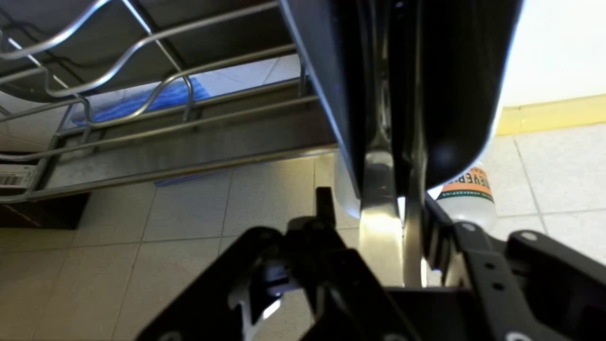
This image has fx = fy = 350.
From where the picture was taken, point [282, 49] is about 23cm away.
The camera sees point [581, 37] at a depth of 30cm.
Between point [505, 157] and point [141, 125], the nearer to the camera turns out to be point [141, 125].
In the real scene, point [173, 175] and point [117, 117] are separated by 8cm, point to point.
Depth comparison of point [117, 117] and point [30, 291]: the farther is point [30, 291].
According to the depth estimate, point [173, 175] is 24cm from the camera.
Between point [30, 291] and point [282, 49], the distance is 44cm.
